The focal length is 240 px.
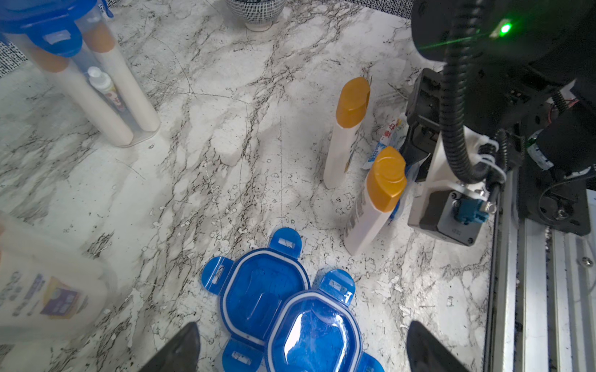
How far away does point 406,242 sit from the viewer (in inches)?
10.32

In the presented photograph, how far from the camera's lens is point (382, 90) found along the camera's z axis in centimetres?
37.7

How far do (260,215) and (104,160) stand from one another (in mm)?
202

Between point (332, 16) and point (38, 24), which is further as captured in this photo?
point (332, 16)

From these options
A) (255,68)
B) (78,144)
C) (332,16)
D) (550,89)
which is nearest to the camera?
(550,89)

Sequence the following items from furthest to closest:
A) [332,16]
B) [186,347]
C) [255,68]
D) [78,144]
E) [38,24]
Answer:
[332,16]
[255,68]
[78,144]
[38,24]
[186,347]

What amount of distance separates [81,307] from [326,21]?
51.3cm

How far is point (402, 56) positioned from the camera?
16.46 inches

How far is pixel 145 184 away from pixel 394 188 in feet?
0.883

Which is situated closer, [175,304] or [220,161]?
[175,304]

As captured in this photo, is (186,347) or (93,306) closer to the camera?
(186,347)

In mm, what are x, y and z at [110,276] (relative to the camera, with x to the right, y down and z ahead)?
(-182, 83, 232)

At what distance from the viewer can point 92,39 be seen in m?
0.217

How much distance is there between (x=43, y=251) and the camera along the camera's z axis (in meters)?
0.168

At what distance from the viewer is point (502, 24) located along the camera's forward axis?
123mm

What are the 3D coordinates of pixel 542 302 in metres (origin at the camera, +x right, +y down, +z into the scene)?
(0.242, 0.108, 0.237)

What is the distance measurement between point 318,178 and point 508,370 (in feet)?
0.799

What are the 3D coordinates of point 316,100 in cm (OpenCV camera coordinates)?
(2.7, -11.7, 36.0)

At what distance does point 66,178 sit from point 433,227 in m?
0.380

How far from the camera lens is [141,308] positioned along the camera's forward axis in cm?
22.1

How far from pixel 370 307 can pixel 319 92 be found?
279 millimetres

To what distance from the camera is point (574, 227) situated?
0.265m

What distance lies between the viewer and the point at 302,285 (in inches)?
9.03
